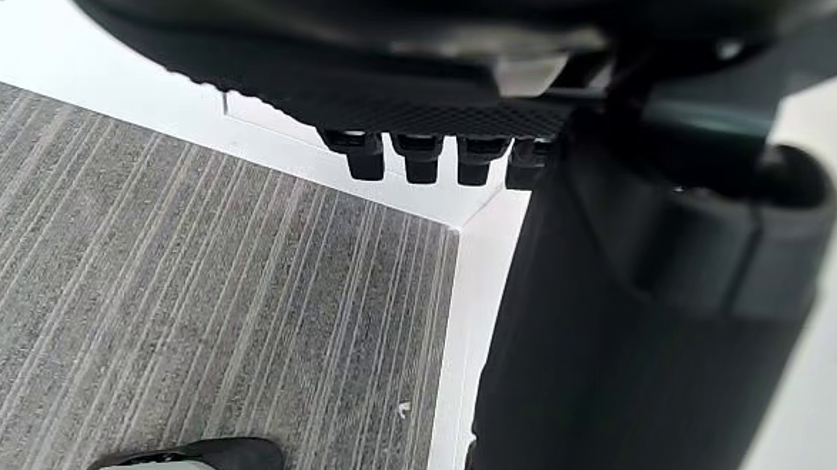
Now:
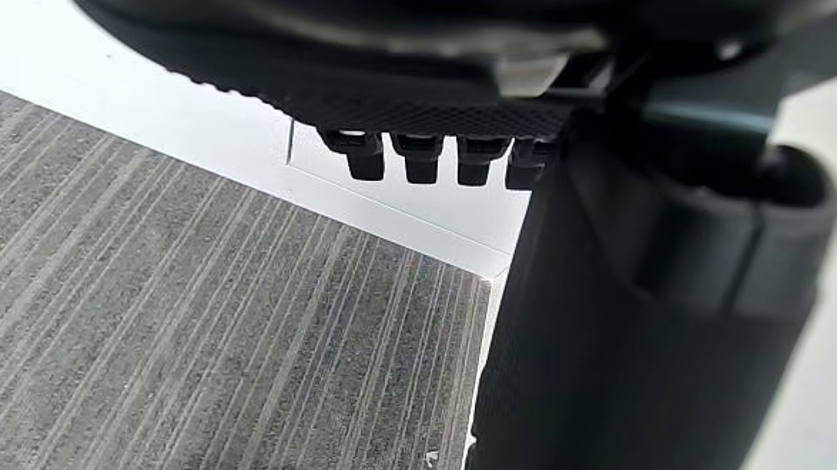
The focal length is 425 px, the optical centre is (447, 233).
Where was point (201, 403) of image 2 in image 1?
[158, 373]
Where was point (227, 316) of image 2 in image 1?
[178, 282]
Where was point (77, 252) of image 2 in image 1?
[5, 224]
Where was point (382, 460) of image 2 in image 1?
[354, 415]
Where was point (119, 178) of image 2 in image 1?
[42, 140]
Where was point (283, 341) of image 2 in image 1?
[241, 304]
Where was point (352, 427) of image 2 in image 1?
[321, 386]
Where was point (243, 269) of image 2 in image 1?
[190, 232]
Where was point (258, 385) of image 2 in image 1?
[218, 350]
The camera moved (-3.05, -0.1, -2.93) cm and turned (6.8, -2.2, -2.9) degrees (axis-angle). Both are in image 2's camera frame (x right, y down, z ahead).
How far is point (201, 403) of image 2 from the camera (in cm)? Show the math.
Match in image 1: (158, 373)
Lens distortion: small
Without the rotation = (158, 373) rotated by (-6.8, 2.2, 2.9) degrees = (161, 412)
Disparity in x = 161 − 201 = -40 px
Pixels from centre = 161 − 447 = -286 px
Depth = (focal length × move right − pixels from centre × move ahead) ÷ disparity = (425 × (-3.05) − (-286) × (-2.93)) ÷ (-40) = (-1296.25 − 837.98) ÷ (-40) = -2134.23 ÷ (-40) = 53.4 cm
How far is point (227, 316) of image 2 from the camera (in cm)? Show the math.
Match in image 1: (178, 282)
Lens distortion: small
Without the rotation = (178, 282) rotated by (-6.8, 2.2, 2.9) degrees = (192, 319)
Disparity in x = 192 − 227 = -35 px
Pixels from centre = 192 − 447 = -255 px
Depth = (focal length × move right − pixels from centre × move ahead) ÷ disparity = (425 × (-3.05) − (-255) × (-2.93)) ÷ (-35) = (-1296.25 − 747.15) ÷ (-35) = -2043.4 ÷ (-35) = 58.4 cm
